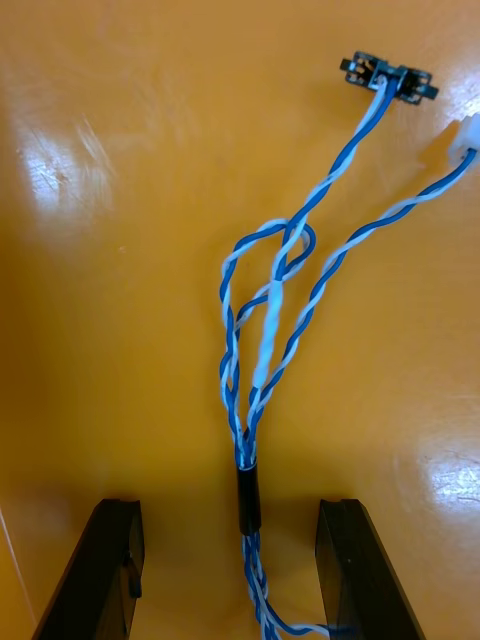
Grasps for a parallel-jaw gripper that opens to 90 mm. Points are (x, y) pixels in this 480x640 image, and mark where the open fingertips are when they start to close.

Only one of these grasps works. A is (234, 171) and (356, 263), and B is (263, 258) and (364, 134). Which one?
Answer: A

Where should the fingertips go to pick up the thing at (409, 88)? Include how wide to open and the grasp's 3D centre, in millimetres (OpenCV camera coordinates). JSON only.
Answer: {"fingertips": [[247, 156], [372, 240]], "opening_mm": 29, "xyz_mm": [15, -23, 75]}

